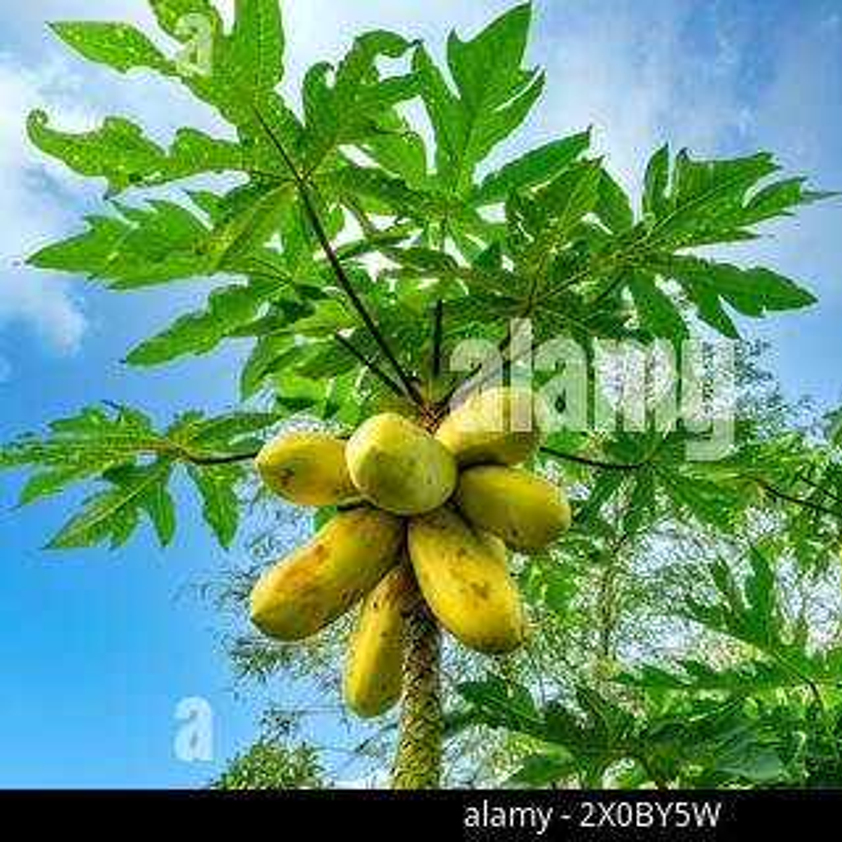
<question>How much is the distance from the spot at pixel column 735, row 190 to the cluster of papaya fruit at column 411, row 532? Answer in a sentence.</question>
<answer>Between the spot at pixel column 735, row 190 and the cluster of papaya fruit at column 411, row 532, the distance is 2.2 feet.</answer>
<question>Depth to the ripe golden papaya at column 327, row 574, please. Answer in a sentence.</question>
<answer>The distance from the camera to the ripe golden papaya at column 327, row 574 is 5.7 feet.</answer>
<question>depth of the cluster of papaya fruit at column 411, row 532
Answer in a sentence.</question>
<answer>The distance between the lens and the cluster of papaya fruit at column 411, row 532 is 5.9 feet.</answer>
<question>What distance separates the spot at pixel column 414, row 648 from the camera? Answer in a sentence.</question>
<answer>Looking through the camera, the spot at pixel column 414, row 648 is about 5.8 feet away.</answer>
